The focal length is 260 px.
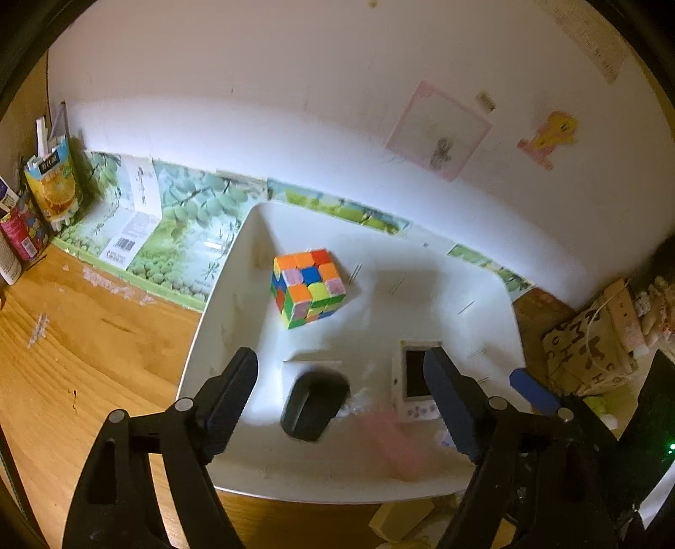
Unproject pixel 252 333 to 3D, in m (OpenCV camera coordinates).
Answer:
(-0.084, 0.050, 0.247)

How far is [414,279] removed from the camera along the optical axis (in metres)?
0.305

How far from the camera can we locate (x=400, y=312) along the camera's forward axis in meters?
0.313

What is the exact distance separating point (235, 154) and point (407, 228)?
192mm

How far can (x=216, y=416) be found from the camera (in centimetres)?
6.8

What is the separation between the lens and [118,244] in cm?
24.9

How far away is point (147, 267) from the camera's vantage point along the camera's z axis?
24.9 cm

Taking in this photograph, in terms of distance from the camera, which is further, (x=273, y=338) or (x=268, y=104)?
(x=273, y=338)

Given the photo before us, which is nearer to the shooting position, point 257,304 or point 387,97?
point 387,97

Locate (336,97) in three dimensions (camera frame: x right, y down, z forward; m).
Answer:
(-0.001, -0.149, 0.170)

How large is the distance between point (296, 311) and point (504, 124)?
25.1cm

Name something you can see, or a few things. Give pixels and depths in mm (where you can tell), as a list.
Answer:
- cardboard box (595,338)
- scrambled puzzle cube (308,287): 228 mm
- white bin (220,304): 185 mm
- black computer mouse (314,406)

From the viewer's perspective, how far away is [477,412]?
0.065m

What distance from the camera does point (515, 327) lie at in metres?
0.249

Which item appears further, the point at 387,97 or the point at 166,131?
the point at 166,131

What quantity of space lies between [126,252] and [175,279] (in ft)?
0.293

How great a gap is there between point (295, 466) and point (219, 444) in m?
0.161

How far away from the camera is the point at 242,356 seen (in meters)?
0.095
